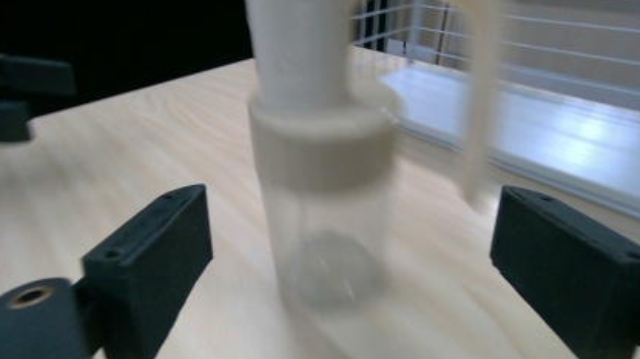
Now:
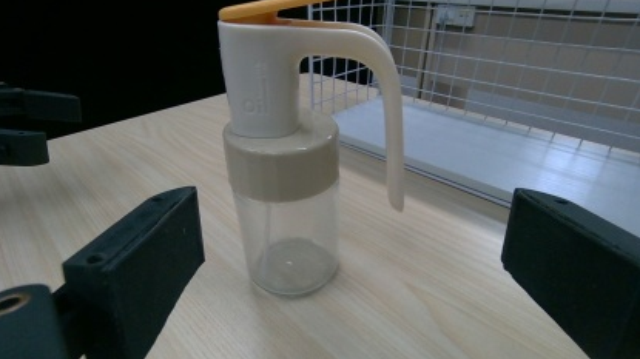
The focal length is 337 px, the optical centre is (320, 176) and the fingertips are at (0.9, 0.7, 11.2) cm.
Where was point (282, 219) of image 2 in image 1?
[320, 213]
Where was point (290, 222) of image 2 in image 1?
[329, 217]
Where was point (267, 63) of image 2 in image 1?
[311, 6]
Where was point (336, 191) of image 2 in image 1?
[385, 179]
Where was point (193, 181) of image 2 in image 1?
[206, 163]
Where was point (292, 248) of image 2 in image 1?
[329, 250]
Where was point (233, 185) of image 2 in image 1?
[260, 170]
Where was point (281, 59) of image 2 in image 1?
[329, 1]
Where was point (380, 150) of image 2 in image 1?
[418, 127]
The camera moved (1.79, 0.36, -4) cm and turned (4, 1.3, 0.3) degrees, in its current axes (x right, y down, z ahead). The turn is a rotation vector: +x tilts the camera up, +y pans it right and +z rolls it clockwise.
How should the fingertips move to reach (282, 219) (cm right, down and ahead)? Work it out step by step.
Same point in image 1: (320, 213)
Lens distortion: small
Without the rotation = (320, 213) rotated by (-4, -1.3, -0.3) degrees = (313, 237)
Parallax in x = 313 - 282 = 31 px
Pixels from centre = 313 - 320 = -7 px
Depth = (focal length * move right - pixels from centre * move ahead) / parallax = (337 * 1.79 - (-7) * (-4)) / 31 = (603.23 - 28) / 31 = 575.23 / 31 = 18.6 cm
Right of the camera = (x - centre x) * depth / focal length = (282 - 320) * 18.6 / 337 = -2.1 cm
Down from the camera = (y - centre y) * depth / focal length = (219 - 176) * 18.6 / 337 = 2.4 cm
From the fingertips = (right, down, depth) - fingertips = (-2.1, 2.4, 18.6) - (0.9, 0.7, 11.2) = (-3.0, 1.7, 7.4) cm
Between the fingers? no
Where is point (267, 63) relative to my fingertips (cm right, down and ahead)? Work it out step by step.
Same point in image 1: (311, 6)
Lens distortion: small
Without the rotation = (311, 6) rotated by (-4, -1.3, -0.3) degrees = (303, 34)
Parallax in x = 303 - 267 = 36 px
Pixels from centre = 303 - 320 = -17 px
Depth = (focal length * move right - pixels from centre * move ahead) / parallax = (337 * 1.79 - (-17) * (-4)) / 36 = (603.23 - 68) / 36 = 535.23 / 36 = 14.9 cm
Right of the camera = (x - centre x) * depth / focal length = (267 - 320) * 14.9 / 337 = -2.3 cm
Down from the camera = (y - centre y) * depth / focal length = (63 - 176) * 14.9 / 337 = -5.0 cm
From the fingertips = (right, down, depth) - fingertips = (-2.3, -5.0, 14.9) - (0.9, 0.7, 11.2) = (-3.2, -5.7, 3.7) cm
Between the fingers? no
